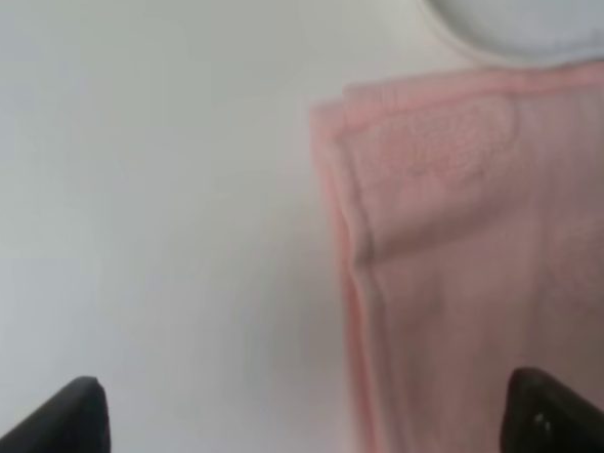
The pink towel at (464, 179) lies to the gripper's right.
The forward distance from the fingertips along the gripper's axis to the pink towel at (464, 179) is 0.058 metres.
